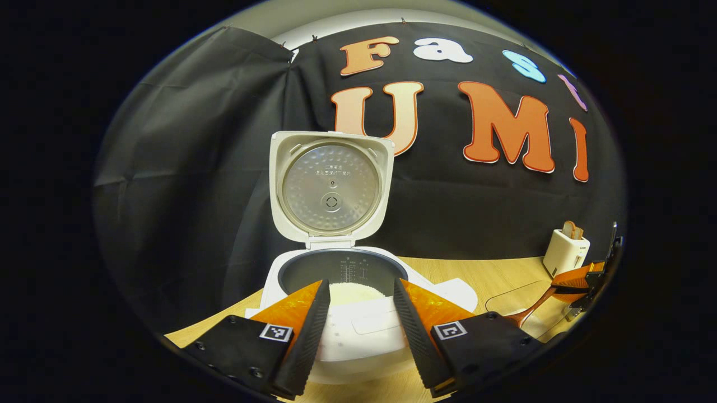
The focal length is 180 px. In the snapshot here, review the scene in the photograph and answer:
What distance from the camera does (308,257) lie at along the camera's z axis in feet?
1.079

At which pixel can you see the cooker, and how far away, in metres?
(336, 280), 0.374 metres

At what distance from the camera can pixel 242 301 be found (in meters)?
0.311

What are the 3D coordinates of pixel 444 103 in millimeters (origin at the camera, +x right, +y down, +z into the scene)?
(262, -341, 408)

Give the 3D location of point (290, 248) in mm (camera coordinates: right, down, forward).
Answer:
(-306, 230, 767)

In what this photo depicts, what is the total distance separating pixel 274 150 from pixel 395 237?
48.1 cm

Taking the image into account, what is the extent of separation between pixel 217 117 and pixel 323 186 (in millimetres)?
531

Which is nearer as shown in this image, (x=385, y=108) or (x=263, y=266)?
(x=385, y=108)

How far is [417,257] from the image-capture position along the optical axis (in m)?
0.594

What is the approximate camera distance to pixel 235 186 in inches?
21.61

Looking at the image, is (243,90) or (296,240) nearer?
(296,240)

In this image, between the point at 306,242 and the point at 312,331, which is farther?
the point at 306,242

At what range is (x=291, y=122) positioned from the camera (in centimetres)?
69.5

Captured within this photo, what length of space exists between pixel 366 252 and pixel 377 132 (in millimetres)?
415

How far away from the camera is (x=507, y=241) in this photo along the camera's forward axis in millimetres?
457

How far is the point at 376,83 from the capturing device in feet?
1.602

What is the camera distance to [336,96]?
1.862 feet

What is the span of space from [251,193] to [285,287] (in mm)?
533
